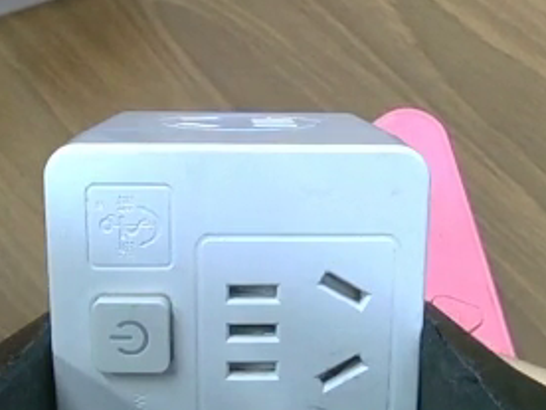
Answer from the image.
Estimate the real-world distance between the grey cube socket seen at (236, 307) and the spot at (252, 393). Reply in plain English.
=> Somewhere around 1.4 cm.
What's the depth to the grey cube socket seen at (236, 307)? Reply in plain English.
=> Maybe 12.0 cm.
The spot at (252, 393) is how far from the camera? Reply in plain English.
=> Roughly 12.2 cm.
